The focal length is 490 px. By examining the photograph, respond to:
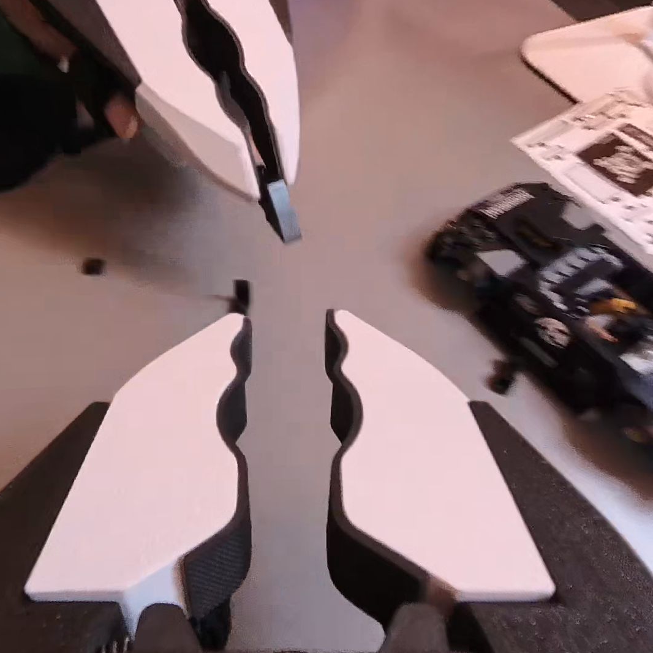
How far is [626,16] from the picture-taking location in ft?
1.37

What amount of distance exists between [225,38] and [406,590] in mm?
199

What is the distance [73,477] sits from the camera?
75 millimetres

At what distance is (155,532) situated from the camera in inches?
2.64

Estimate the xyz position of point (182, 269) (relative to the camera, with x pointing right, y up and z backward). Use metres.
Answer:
(-0.073, 0.027, -0.242)

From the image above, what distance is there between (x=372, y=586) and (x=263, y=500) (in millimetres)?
121

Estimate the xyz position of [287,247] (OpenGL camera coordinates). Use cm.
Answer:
(-2.2, 4.0, -25.7)

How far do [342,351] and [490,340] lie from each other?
142 mm

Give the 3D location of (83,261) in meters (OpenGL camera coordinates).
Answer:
(-0.122, 0.031, -0.239)

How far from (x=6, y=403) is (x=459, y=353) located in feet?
0.65

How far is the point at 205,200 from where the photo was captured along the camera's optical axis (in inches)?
10.67

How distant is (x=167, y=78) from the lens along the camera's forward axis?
6.87 inches

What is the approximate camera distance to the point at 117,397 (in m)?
0.09

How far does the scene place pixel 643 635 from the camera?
59mm

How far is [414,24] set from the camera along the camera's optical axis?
397mm

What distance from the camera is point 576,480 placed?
20.2cm
